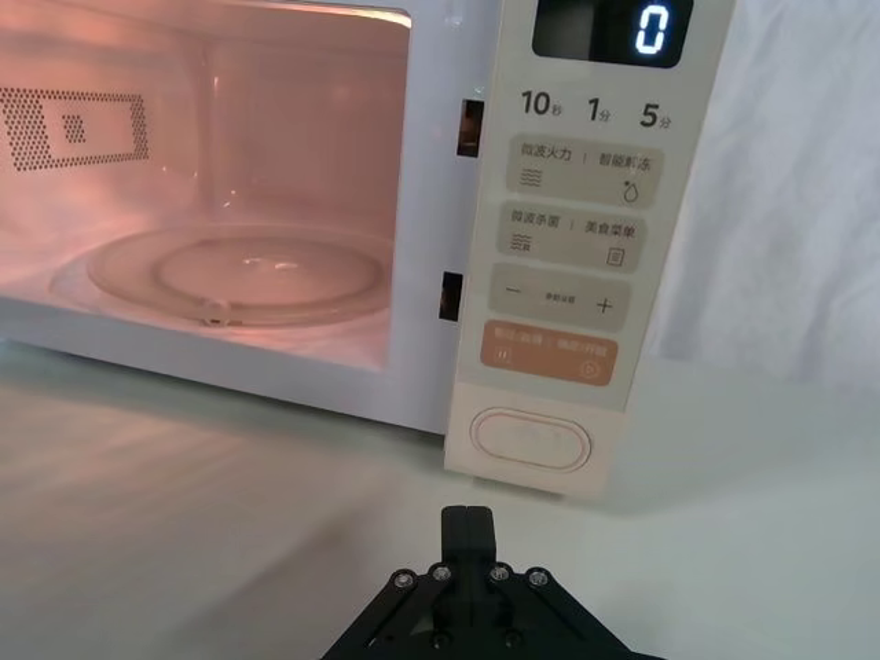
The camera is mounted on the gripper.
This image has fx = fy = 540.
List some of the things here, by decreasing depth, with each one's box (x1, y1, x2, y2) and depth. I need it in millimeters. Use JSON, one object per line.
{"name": "white cloth", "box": [648, 0, 880, 393], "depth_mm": 503}
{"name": "glass turntable plate", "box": [88, 224, 392, 326], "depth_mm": 403}
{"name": "white microwave oven", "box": [0, 0, 734, 494], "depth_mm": 232}

